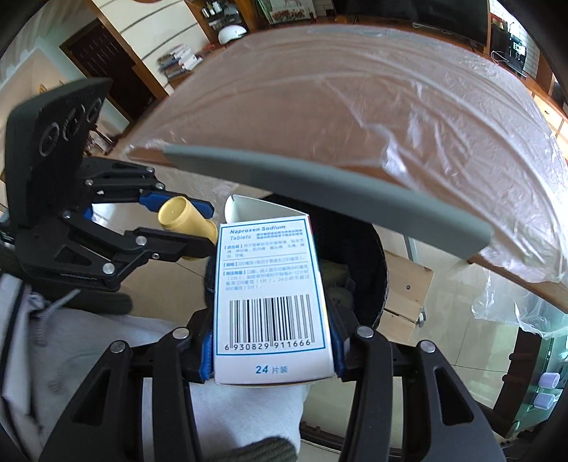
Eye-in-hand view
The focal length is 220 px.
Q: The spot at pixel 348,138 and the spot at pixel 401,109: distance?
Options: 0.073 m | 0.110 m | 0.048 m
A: 0.073 m
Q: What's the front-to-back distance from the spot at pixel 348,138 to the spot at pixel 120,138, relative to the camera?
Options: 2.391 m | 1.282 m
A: 2.391 m
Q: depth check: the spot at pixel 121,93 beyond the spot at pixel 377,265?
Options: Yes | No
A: Yes
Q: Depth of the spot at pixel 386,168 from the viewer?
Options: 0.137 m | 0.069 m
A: 0.137 m
